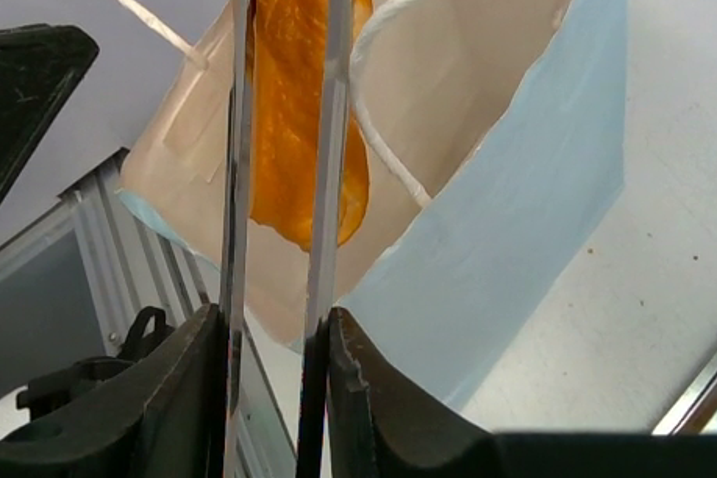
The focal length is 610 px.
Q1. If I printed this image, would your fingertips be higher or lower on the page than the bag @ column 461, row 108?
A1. Lower.

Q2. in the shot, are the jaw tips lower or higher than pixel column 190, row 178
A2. Lower.

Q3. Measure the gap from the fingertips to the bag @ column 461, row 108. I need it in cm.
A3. About 31.5 cm.

